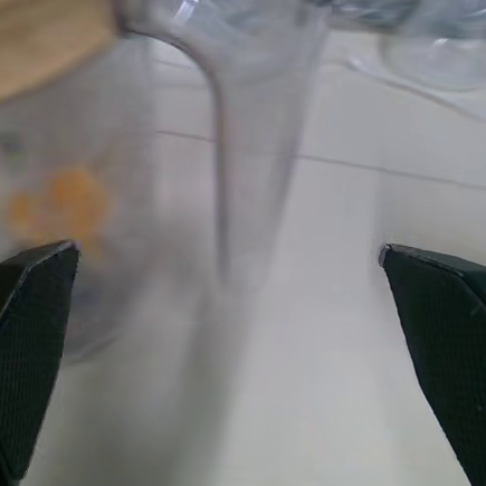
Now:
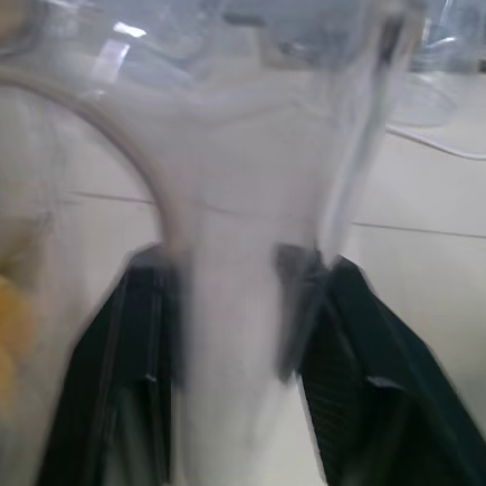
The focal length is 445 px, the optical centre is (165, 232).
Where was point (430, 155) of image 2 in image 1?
[455, 117]
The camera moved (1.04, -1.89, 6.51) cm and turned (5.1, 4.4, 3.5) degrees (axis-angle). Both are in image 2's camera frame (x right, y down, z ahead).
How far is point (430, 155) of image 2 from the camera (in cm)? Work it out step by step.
Match in image 1: (455, 117)
Lens distortion: small
Corrected for the turn = (455, 117) rotated by (-5.1, -4.4, -3.5) degrees = (398, 147)
Shift in x = 398 - 430 = -32 px
Pixels from centre = 398 - 165 = 233 px
Depth = (focal length · move right - pixels from centre · move ahead) / shift = (445 · 1.04 - 233 · 6.51) / (-32) = (462.8 - 1516.83) / (-32) = -1054.03 / (-32) = 32.9 cm
